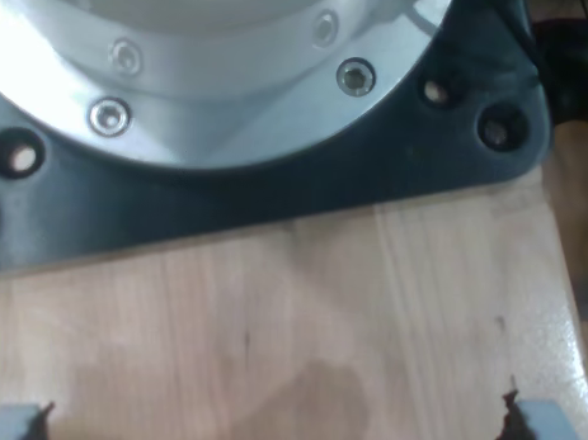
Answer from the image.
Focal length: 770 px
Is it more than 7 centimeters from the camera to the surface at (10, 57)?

Yes

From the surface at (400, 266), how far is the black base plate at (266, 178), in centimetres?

My estimate is 3.8 centimeters.

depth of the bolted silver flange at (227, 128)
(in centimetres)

I'd estimate 16.5 centimeters.

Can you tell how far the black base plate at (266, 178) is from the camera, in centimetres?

Roughly 17.6 centimeters.

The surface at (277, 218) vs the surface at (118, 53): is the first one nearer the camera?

No

